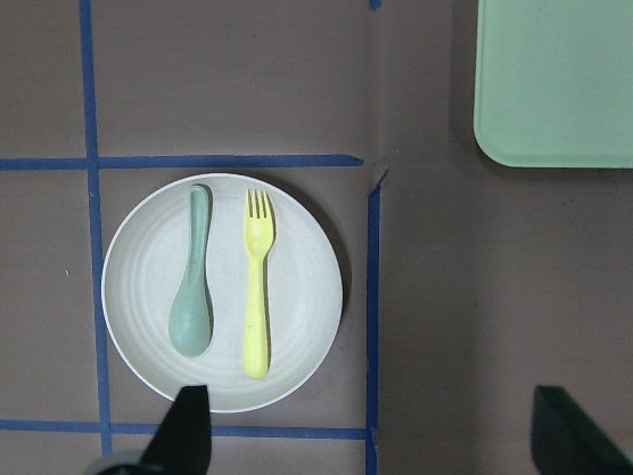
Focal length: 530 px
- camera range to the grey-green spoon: 46 cm
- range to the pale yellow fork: 46 cm
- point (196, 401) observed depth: 13 cm
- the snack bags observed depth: snack bags not found
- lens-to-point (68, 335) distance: 49 cm
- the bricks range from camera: can't see any bricks
